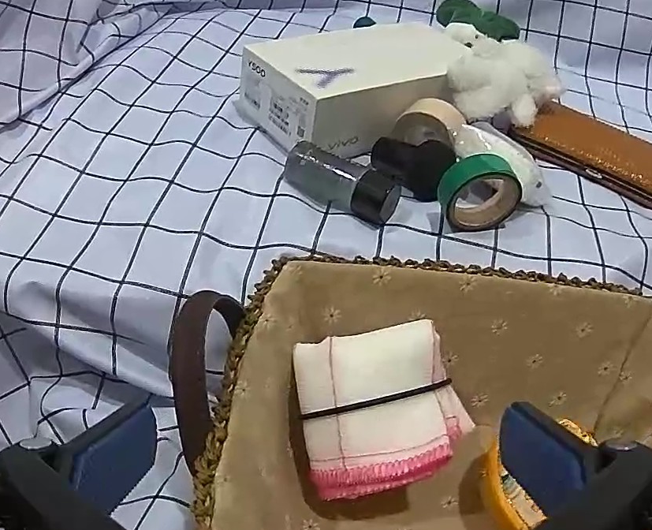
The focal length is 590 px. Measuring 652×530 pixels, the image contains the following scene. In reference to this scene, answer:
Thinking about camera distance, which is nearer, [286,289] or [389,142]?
[286,289]

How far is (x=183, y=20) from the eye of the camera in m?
0.537

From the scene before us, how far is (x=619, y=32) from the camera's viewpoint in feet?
1.759

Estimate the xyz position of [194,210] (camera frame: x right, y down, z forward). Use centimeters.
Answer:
(-8.0, -3.3, 34.8)

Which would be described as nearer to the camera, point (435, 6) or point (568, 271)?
point (568, 271)

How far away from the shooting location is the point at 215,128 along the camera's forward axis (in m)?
0.413

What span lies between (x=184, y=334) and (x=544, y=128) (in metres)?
0.348

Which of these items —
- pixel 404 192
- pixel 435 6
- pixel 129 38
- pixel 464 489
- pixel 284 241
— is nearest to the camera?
pixel 464 489

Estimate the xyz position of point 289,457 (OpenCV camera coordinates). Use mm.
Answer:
(-18, 92, 271)

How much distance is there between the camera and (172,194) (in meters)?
0.359

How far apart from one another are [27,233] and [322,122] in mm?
202

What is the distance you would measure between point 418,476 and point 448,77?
0.284 m

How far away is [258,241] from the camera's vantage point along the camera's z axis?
1.109ft

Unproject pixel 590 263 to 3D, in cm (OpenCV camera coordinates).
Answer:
(16.3, -0.2, 33.7)

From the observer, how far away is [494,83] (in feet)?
1.357

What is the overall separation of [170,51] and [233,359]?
347mm

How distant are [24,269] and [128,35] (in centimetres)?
28.1

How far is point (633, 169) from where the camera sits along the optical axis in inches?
16.30

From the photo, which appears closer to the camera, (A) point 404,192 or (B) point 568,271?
(B) point 568,271

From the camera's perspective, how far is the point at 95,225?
345 mm

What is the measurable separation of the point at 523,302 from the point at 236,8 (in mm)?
471

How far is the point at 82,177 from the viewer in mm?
372

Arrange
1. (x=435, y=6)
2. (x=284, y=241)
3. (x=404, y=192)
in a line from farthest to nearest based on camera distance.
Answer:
(x=435, y=6)
(x=404, y=192)
(x=284, y=241)
